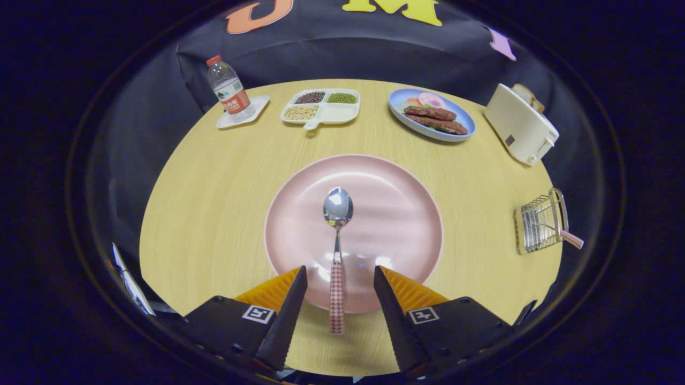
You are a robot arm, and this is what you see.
**Question:** What's the camera's distance to the pink plate at x=396, y=214, in millimeters? Roughly is fine.
**Answer:** 209 millimetres.

**Question:** is the spot at pixel x=327, y=108 behind the spoon at x=337, y=240 depth-wise
(Y/N)
**Answer:** Y.

**Question:** Tell me which of the spot at pixel x=473, y=163 and the spot at pixel x=230, y=240 is more distant from the lens.
**Answer:** The spot at pixel x=473, y=163.

**Question:** How far does the spoon at x=337, y=240 sit from the pink plate at x=396, y=214, in millimeters? Roughly is fine.
**Answer:** 81 millimetres.

**Question:** What is the depth value of the spot at pixel x=260, y=238, in millimeters? Roughly is fine.
**Answer:** 206 millimetres.

**Question:** Find the distance between the spot at pixel x=434, y=228 and the camera. Measure in millimeters. Roughly is fine.
**Answer:** 185 millimetres.

**Question:** What's the depth of the spot at pixel x=354, y=310 in this frame, in millimeters? Roughly is fine.
**Answer:** 134 millimetres.

